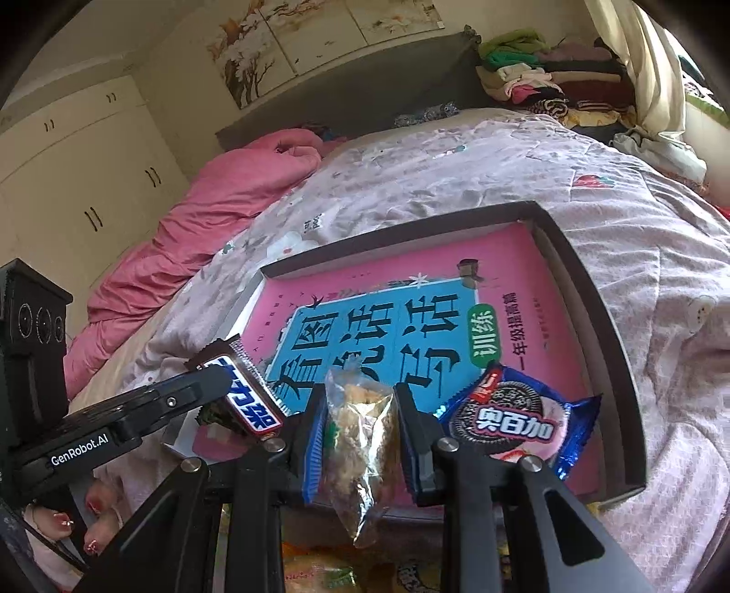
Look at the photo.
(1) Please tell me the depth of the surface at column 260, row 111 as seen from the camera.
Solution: 1.678 meters
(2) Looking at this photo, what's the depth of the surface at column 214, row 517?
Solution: 0.060 meters
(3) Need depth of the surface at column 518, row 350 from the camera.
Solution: 0.145 meters
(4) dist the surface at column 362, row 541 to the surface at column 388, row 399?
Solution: 0.061 meters
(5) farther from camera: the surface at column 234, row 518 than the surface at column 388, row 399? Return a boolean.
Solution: false
